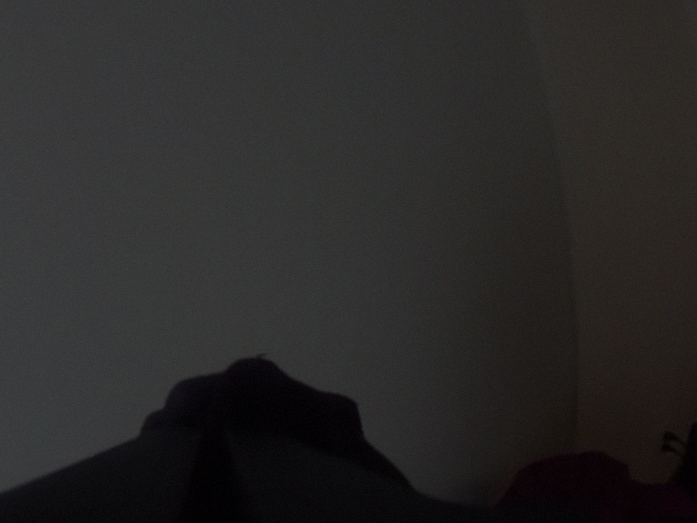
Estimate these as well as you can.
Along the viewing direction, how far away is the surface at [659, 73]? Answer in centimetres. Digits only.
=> 94.7
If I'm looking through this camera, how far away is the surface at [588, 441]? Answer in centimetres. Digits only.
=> 105.2
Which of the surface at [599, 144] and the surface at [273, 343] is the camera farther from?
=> surface at [599, 144]
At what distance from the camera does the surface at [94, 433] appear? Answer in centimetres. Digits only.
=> 48.6
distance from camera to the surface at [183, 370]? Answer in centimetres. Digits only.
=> 54.0
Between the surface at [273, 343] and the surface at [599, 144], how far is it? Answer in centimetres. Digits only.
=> 75.1
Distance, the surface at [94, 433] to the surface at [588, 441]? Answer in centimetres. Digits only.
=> 96.9
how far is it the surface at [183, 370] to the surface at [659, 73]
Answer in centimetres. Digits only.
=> 102.4
